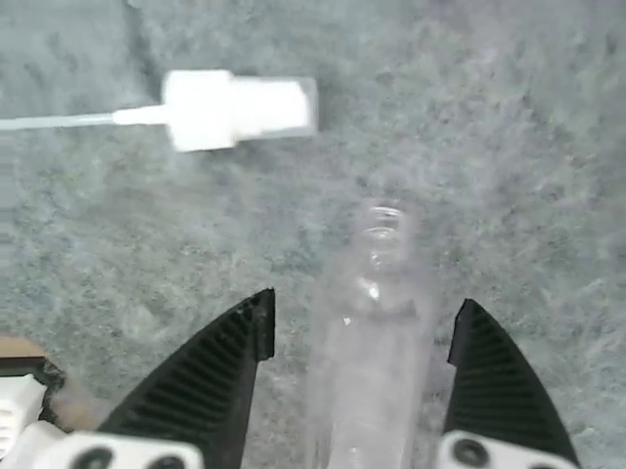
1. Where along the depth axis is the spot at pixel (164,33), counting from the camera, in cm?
13.8 cm
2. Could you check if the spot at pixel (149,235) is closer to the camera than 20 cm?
yes
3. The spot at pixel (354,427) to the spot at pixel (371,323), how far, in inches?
2.1 in
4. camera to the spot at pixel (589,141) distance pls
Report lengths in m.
0.152 m
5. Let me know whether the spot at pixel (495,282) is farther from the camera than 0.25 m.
no
